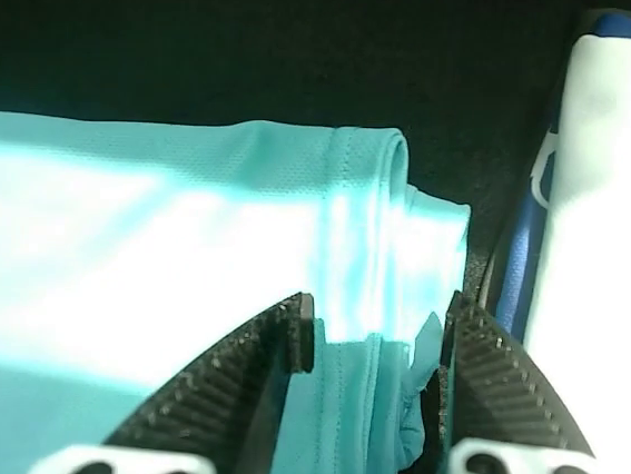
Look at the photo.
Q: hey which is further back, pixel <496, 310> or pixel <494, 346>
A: pixel <496, 310>
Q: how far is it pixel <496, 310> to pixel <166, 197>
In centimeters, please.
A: 12
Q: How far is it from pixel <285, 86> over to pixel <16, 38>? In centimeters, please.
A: 11
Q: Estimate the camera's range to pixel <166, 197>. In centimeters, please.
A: 17
